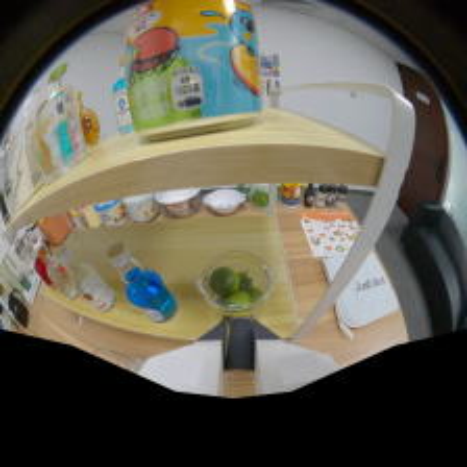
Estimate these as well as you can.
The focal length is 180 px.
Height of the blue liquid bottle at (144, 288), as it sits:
9.9 centimetres
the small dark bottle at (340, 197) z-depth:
53.4 centimetres
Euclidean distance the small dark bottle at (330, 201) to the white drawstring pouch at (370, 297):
35.6 centimetres
